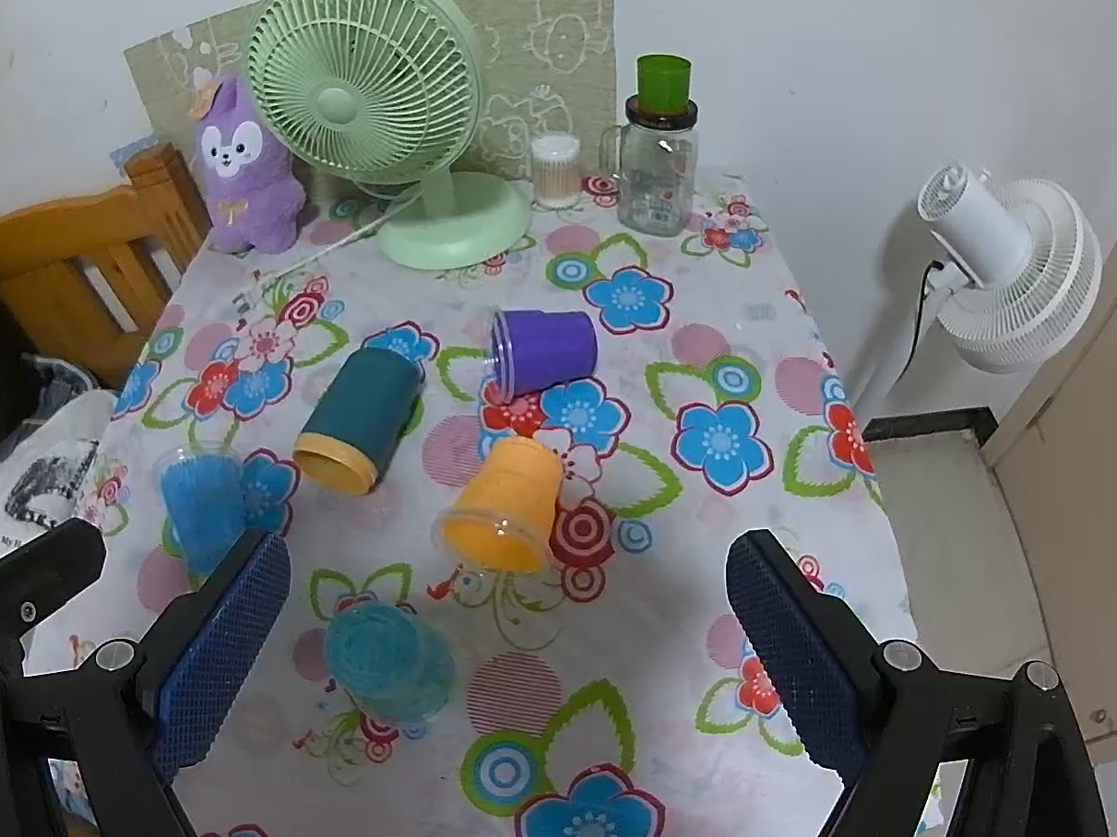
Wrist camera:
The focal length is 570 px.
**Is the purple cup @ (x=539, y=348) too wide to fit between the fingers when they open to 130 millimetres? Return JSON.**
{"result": false}

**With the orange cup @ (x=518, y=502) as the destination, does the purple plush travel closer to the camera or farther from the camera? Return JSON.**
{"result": "closer"}

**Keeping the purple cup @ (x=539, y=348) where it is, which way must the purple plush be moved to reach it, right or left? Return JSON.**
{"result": "right"}

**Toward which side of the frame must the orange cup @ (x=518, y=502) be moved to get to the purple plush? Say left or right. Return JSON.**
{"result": "left"}

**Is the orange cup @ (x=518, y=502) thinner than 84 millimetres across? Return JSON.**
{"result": true}

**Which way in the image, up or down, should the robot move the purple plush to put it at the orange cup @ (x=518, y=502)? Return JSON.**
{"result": "down"}

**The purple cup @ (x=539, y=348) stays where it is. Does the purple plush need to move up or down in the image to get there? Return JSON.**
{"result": "down"}

